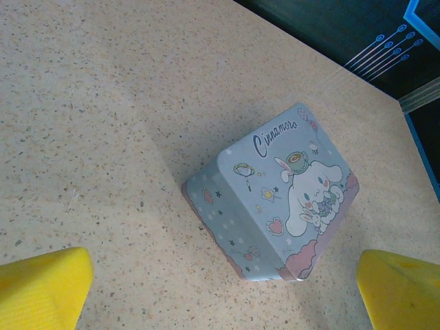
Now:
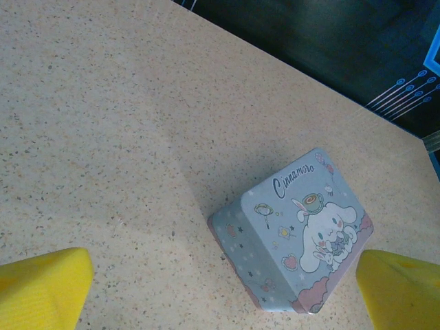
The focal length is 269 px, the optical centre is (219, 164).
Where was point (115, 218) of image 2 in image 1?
[68, 189]
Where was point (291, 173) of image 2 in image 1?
[273, 130]
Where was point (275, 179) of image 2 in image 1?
[255, 136]
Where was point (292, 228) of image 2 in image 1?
[276, 189]
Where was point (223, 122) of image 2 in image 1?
[194, 79]
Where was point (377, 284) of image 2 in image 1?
on the gripper
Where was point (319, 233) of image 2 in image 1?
[305, 194]
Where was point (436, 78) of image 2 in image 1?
[415, 34]
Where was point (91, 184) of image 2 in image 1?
[35, 151]
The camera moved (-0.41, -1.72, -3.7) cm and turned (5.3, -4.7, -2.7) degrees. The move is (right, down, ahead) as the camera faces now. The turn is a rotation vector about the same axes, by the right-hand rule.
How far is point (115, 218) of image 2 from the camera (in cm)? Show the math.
In image 1: (68, 189)
Lens distortion: small
Corrected for the turn = (68, 189) rotated by (-5.3, 4.7, 2.7) degrees = (93, 206)
Parallax in x = 93 - 115 = -22 px
Pixels from centre = 93 - 219 = -126 px
Depth = (focal length × move right - pixels from centre × move ahead) / parallax = (269 × (-0.41) - (-126) × (-3.7)) / (-22) = (-110.29 - 466.2) / (-22) = -576.49 / (-22) = 26.2 cm
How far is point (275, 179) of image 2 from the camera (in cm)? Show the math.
In image 1: (255, 136)
Lens distortion: small
Corrected for the turn = (255, 136) rotated by (-5.3, 4.7, 2.7) degrees = (278, 163)
Parallax in y = 163 - 179 = -16 px
Pixels from centre = 163 - 164 = -1 px
Depth = (focal length × move down - pixels from centre × move ahead) / parallax = (269 × (-1.72) - (-1) × (-3.7)) / (-16) = (-462.68 - 3.7) / (-16) = -466.38 / (-16) = 29.1 cm
